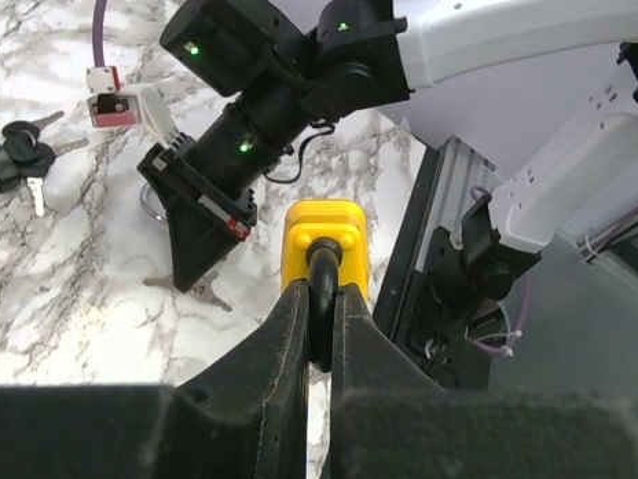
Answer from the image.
Find the depth of the spot at (149, 120). Around 41.8 cm.
Is it the case that the spot at (47, 79) lies farther from the camera than the spot at (187, 263)? True or false? true
In three-dimensional space, how far apart are the spot at (609, 295) and the spot at (149, 120)? 75.6 cm
What's the camera depth reading for the spot at (14, 194)? About 46.7 cm.
How far does the spot at (627, 370) lie from the point of view of this shot? Maybe 75.9 cm.
Between the spot at (609, 295) and the spot at (417, 264), which is at greater depth? My answer is the spot at (609, 295).
I need the actual distance from the spot at (47, 79) to the spot at (14, 194), not the on-screen one. Best guess: 14.4 cm.
